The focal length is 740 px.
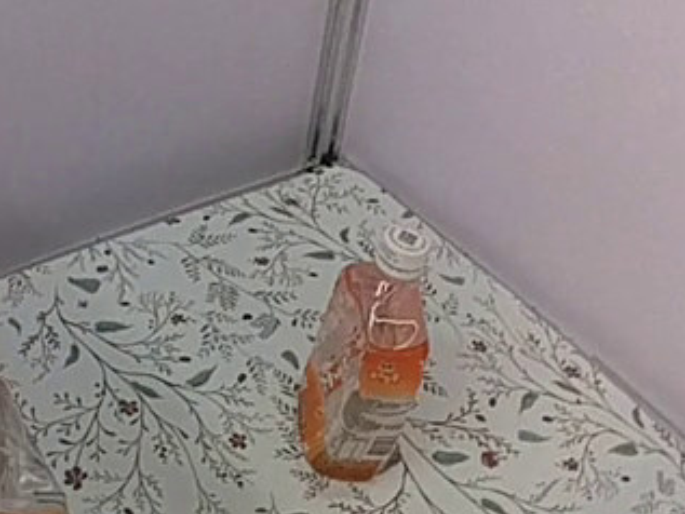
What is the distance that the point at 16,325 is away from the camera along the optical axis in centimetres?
59.1

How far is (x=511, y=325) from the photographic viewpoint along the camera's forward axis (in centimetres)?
70.3

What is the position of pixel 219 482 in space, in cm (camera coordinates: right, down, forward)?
(-8.8, 16.4, 51.1)

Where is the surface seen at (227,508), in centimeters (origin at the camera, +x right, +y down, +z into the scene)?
(-8.0, 17.8, 49.5)

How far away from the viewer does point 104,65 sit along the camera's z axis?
652 mm

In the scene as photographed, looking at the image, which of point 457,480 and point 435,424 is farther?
point 435,424

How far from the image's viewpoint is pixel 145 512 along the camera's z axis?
0.479 metres

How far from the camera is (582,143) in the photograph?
64.6 centimetres

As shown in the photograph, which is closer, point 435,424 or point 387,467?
point 387,467

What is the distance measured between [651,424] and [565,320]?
5.49 inches

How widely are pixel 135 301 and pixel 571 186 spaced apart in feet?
1.358

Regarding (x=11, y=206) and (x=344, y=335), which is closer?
(x=344, y=335)

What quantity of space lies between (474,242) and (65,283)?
0.420 metres

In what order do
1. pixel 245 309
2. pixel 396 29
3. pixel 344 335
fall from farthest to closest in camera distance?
pixel 396 29
pixel 245 309
pixel 344 335

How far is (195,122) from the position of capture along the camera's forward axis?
2.521ft

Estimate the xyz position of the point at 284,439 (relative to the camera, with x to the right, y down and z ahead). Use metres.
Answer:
(-0.044, 0.140, 0.552)

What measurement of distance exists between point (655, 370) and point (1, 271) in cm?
65.1

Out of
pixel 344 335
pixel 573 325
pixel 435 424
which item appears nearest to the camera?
pixel 344 335

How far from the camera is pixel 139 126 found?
0.722 metres

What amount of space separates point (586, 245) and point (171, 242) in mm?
399

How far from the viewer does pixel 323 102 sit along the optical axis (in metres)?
0.871

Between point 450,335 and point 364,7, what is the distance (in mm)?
377

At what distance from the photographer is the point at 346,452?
0.487 meters
